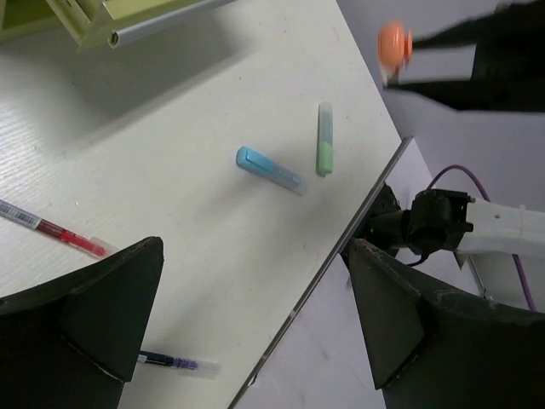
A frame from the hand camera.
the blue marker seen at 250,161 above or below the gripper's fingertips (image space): above
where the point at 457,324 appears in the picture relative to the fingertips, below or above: below
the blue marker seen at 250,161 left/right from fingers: left by 15 mm
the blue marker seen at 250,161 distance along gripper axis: 215 mm
